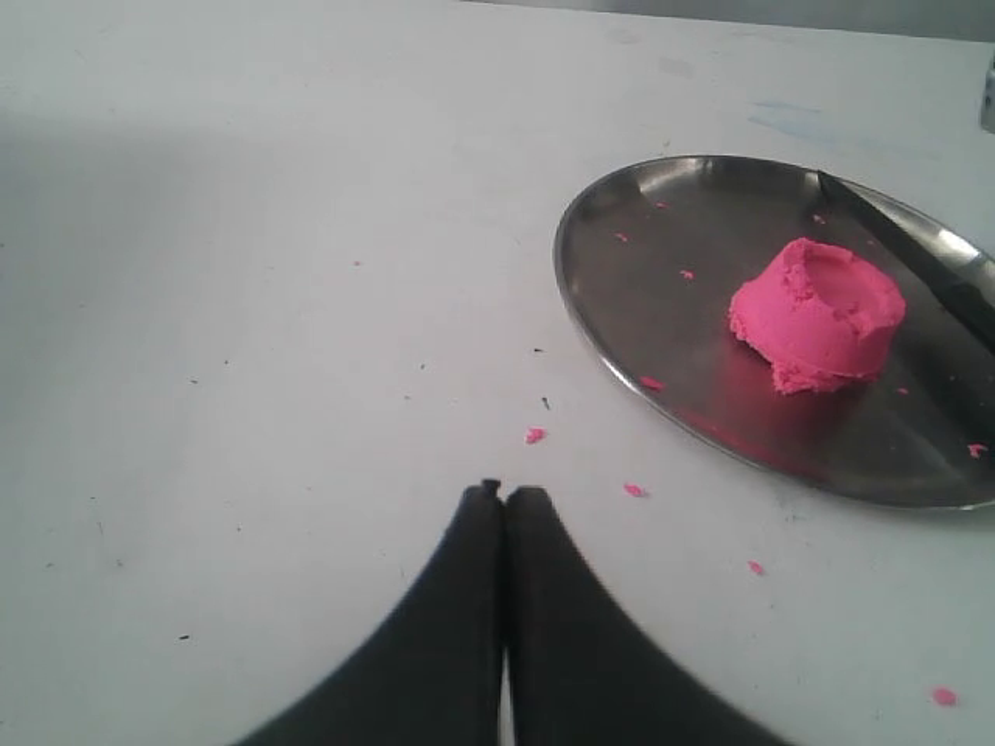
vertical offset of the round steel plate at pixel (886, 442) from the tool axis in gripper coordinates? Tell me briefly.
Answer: You'd move 3.4 in down.
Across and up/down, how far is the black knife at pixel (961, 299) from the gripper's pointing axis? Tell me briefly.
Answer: You'd move 9.6 in to the right and 2.0 in down.
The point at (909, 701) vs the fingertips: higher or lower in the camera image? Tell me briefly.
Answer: In the camera image, the point at (909, 701) appears lower than the fingertips.
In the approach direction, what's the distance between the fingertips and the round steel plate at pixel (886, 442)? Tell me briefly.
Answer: The round steel plate at pixel (886, 442): 7.6 in.
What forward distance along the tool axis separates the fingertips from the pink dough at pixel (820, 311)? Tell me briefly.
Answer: Approximately 8.5 in.
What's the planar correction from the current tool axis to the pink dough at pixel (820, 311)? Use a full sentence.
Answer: It's 5.5 in to the right and 1.4 in down in the gripper's frame.
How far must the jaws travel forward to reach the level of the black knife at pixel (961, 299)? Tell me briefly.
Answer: Looks like 11.3 in.
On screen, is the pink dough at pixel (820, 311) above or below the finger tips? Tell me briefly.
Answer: In the frame, the pink dough at pixel (820, 311) is above the finger tips.
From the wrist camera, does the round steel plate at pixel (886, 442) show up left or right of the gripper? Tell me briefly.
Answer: Easy: right.
